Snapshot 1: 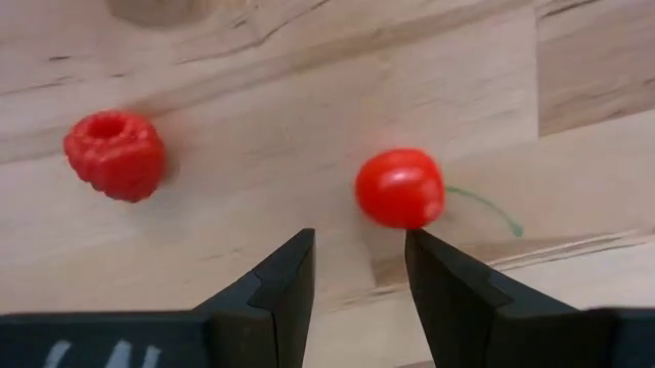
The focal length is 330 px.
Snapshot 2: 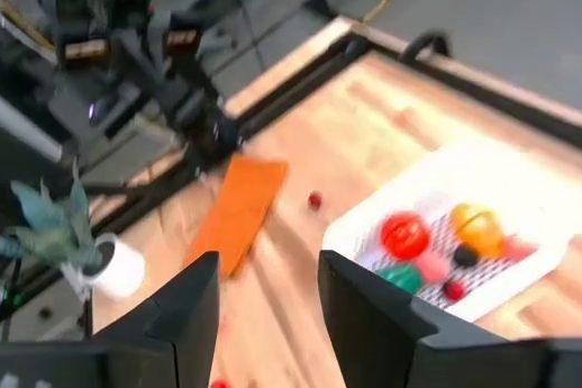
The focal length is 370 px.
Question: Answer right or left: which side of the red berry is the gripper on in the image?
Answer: left

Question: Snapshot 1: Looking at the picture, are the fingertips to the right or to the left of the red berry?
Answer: right

